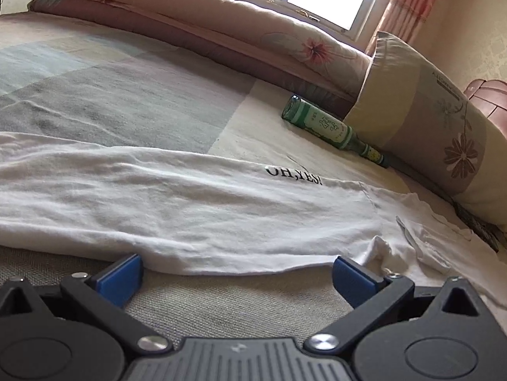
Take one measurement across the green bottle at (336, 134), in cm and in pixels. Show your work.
Actual size ≈ 4.7 cm
Endpoints: (331, 145), (343, 122)
Size in pixels = sqrt((343 - 331)^2 + (145 - 122)^2) = 26 px
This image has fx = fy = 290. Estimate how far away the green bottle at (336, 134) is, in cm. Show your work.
Distance from the camera = focal length * actual size / size in pixels = 290 * 4.7 / 26 = 52.4 cm
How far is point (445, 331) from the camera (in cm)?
5.1
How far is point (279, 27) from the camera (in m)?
0.67
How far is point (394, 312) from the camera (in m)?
0.07
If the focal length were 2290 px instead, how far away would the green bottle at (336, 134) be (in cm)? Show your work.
Distance from the camera = focal length * actual size / size in pixels = 2290 * 4.7 / 26 = 414.0 cm
